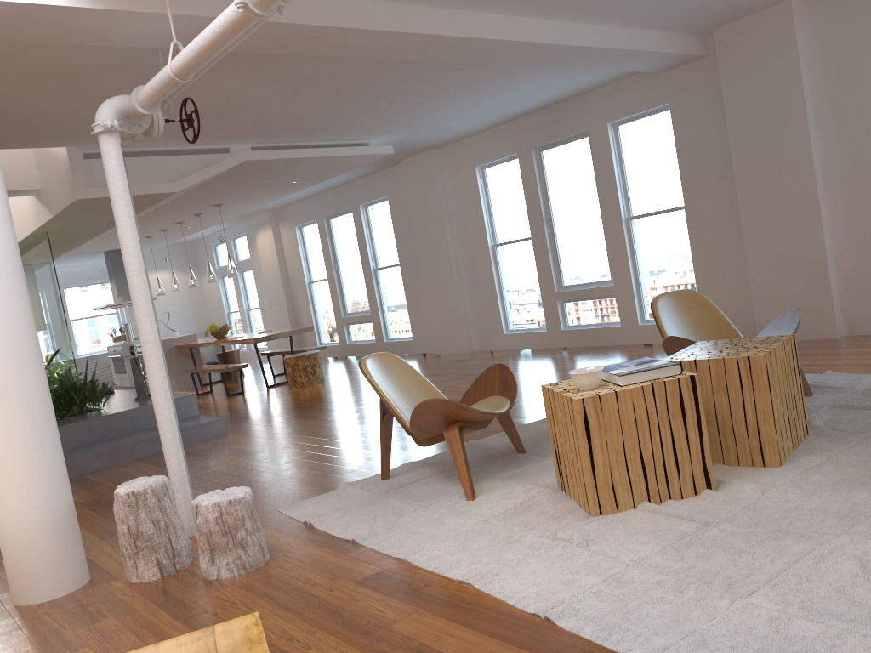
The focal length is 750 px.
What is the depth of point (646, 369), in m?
3.36
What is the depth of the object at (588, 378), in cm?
330.0
